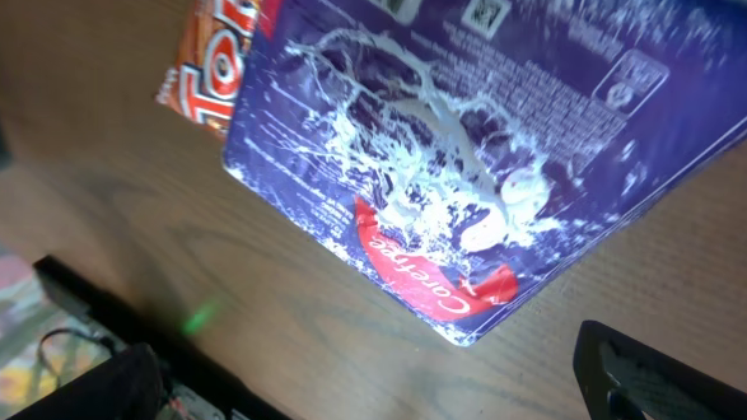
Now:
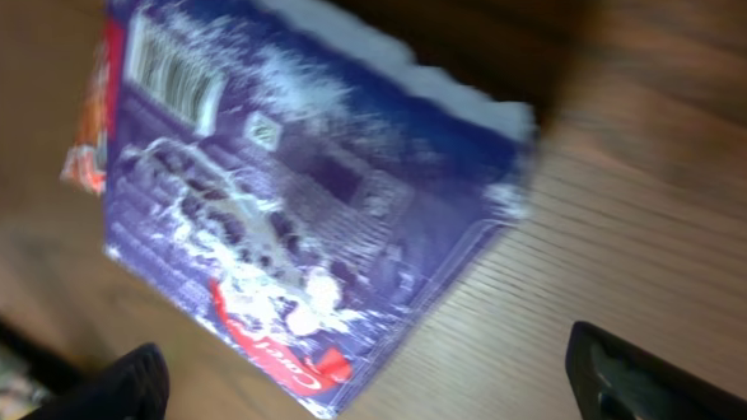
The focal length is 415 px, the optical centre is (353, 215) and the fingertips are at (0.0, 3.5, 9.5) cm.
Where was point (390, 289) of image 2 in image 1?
[609, 194]
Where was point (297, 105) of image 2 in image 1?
out of view
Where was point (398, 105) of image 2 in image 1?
out of view
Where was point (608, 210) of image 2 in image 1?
out of view
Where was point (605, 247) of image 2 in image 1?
out of view
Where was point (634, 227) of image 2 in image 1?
out of view
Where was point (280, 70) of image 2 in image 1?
out of view
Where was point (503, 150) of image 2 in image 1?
out of view
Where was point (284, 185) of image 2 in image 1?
[493, 77]
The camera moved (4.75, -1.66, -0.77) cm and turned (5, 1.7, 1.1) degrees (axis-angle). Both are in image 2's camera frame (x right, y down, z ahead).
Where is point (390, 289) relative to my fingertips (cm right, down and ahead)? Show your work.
Same point in image 1: (609, 194)
Lens distortion: small
With the camera's turn undone = (609, 194) rotated by (-5, -1.7, -1.1) degrees = (592, 226)
Disparity in x = 592 − 390 = 202 px
Pixels from centre = 592 − 353 = 239 px
Depth = (focal length × move right − pixels from centre × move ahead) ÷ disparity = (415 × 4.75 − 239 × (-0.77)) ÷ 202 = (1971.25 − (-184.03)) ÷ 202 = 2155.28 ÷ 202 = 10.7 cm
Right of the camera = (x − centre x) × depth ÷ focal length = (390 − 353) × 10.7 ÷ 415 = 1.0 cm
Down from the camera = (y − centre y) × depth ÷ focal length = (289 − 215) × 10.7 ÷ 415 = 1.9 cm
Offset = (right, down, depth) − fingertips = (1.0, 1.9, 10.7) − (0.0, 3.5, 9.5) = (1.0, -1.6, 1.2) cm
Would the fingertips close on that exact spot? no
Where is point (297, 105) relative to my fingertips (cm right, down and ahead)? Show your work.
Same point in image 1: out of view, so can't triangulate
Estimated depth ≈ 9.6 cm
Right of the camera = (x − centre x) × depth ÷ focal length = (297 − 353) × 9.6 ÷ 415 = -1.3 cm
Down from the camera = (y − centre y) × depth ÷ focal length = (105 − 215) × 9.6 ÷ 415 = -2.5 cm
Offset = (right, down, depth) − fingertips = (-1.3, -2.5, 9.6) − (0.0, 3.5, 9.5) = (-1.3, -6.0, 0.1) cm
Would the fingertips close on that exact spot? no
